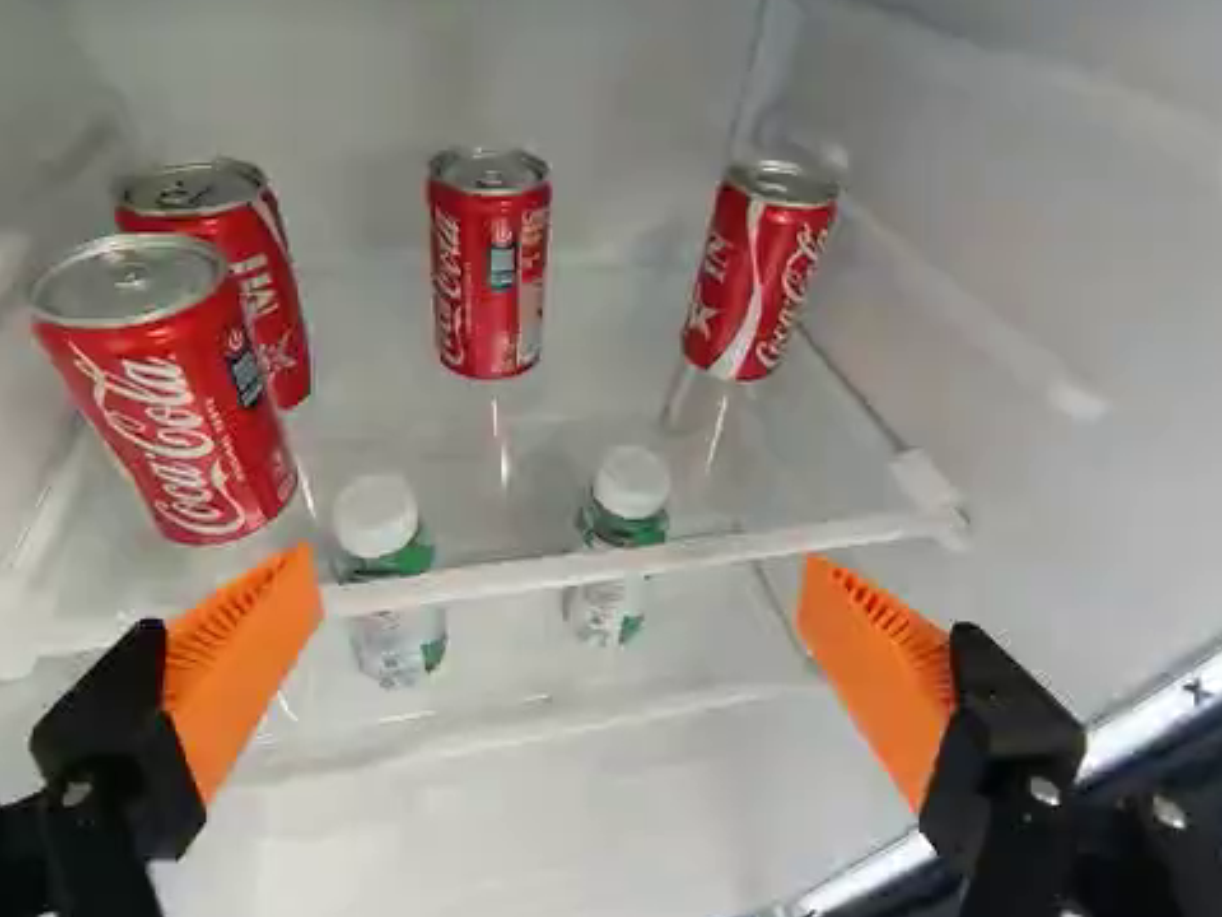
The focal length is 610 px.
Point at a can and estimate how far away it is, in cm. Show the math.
Pixel: (487, 263)
Edges: (488, 149), (488, 380)
Apparent size = 380 − 149 = 231 px
Physical size ≈ 10.9 cm
Depth = focal length × physical size ÷ apparent size = 610 × 10.9 ÷ 231 = 28.8 cm
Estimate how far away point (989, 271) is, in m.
0.25
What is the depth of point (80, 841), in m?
0.09
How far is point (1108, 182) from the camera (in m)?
0.20
